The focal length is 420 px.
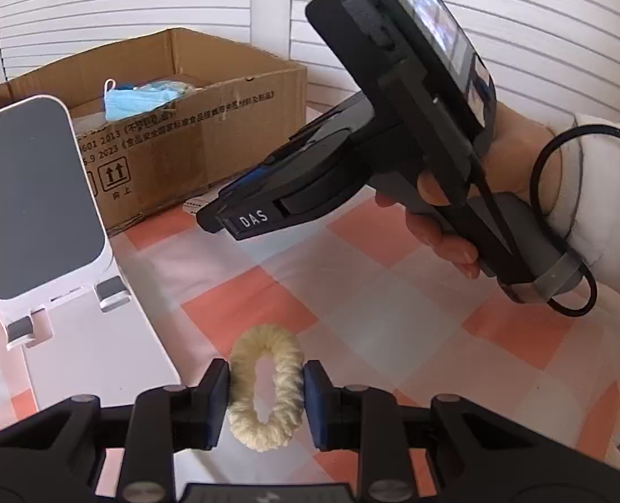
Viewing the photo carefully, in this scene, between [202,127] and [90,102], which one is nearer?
[202,127]

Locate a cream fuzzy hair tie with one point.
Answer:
(265, 387)

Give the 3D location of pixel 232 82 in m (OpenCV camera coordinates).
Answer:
(-0.051, -0.116, 0.267)

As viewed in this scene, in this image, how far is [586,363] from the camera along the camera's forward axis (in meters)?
0.208

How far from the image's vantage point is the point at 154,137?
0.820ft

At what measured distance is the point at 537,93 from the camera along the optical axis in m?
0.369

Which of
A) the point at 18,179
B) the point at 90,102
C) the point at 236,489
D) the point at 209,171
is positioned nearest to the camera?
the point at 236,489

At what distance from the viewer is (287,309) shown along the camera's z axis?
0.232 metres

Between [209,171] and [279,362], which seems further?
[209,171]

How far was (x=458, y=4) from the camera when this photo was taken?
0.350 metres

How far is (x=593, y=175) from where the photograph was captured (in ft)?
0.539

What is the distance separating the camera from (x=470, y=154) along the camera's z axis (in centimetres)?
13.5

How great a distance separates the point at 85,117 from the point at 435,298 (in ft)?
1.061

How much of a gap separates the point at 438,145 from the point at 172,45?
0.443 metres

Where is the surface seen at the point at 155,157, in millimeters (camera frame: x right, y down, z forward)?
(-100, -63, 258)

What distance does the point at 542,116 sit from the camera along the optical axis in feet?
1.253

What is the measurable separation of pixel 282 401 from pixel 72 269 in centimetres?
11.1

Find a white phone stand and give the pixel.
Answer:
[25, 207]

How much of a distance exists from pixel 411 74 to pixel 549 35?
1.093ft

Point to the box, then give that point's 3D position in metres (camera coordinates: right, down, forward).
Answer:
(188,129), at (-0.080, -0.083, 0.265)
